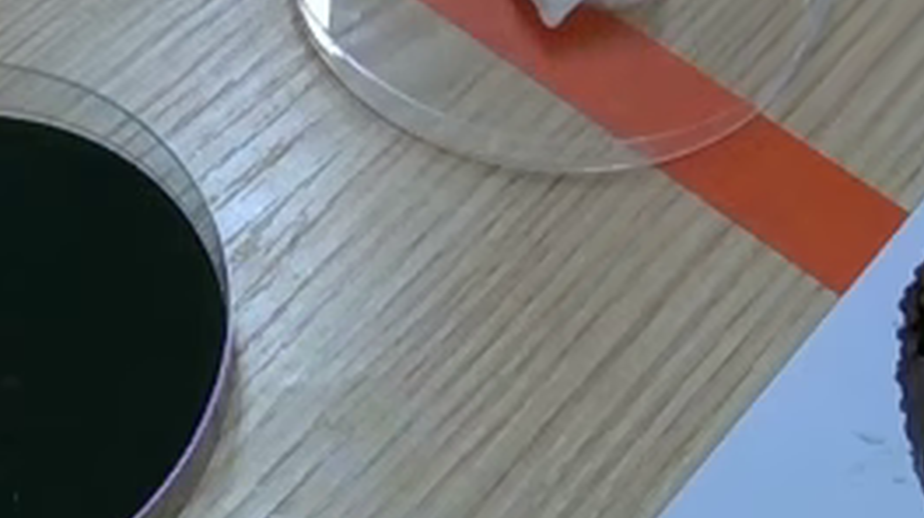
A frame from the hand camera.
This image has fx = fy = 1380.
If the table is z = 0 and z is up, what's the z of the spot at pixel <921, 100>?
It's 0.0 cm up.
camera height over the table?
It's 17.7 cm up.
